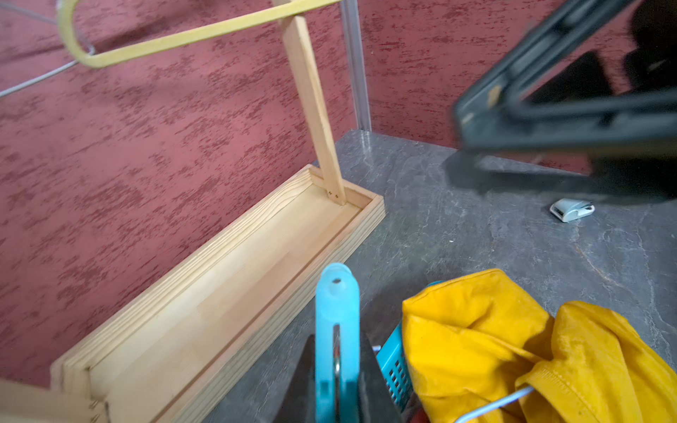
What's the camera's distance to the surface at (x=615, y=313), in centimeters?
Its depth is about 20.9 cm.
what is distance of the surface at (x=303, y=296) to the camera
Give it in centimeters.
I'd say 39.6 cm.
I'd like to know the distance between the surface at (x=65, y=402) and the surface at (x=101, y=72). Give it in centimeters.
Looks like 42.6 cm.
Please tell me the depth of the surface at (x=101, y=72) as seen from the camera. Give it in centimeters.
34.2 cm or so.
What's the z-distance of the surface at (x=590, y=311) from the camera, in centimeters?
It's 21.7 cm away.
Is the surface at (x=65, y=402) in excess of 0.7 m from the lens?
nope
